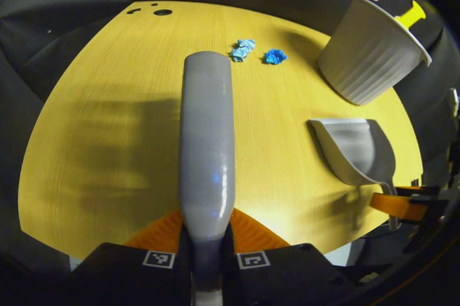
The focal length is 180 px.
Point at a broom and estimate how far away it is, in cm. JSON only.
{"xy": [207, 141], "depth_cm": 10.4}
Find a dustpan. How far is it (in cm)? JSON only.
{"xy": [356, 149], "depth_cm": 25.3}
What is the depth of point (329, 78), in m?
0.34
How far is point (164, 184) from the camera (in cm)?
19.7
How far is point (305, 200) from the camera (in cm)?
20.8
